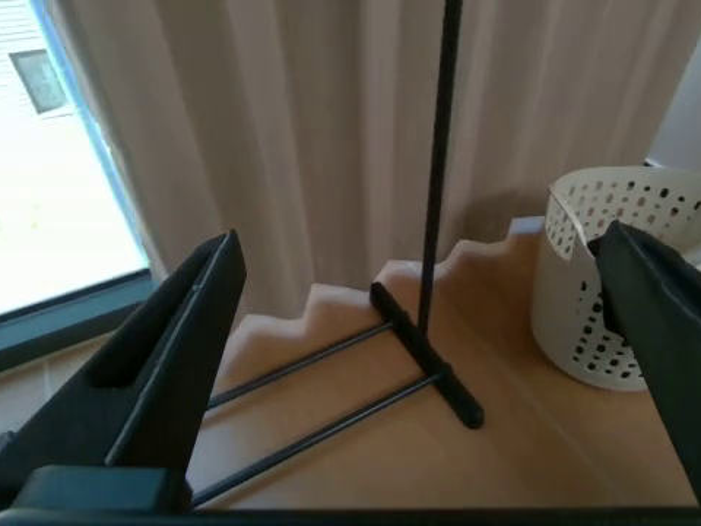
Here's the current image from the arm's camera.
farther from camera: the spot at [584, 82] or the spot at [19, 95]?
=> spot at [584, 82]
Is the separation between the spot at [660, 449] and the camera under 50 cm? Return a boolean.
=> false
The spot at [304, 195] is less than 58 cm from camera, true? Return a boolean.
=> false
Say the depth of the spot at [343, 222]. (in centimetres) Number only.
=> 101.1
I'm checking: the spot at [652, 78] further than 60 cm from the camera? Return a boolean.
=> true
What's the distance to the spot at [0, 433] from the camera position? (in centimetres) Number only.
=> 94.2
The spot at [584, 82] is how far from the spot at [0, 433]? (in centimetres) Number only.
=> 142.1
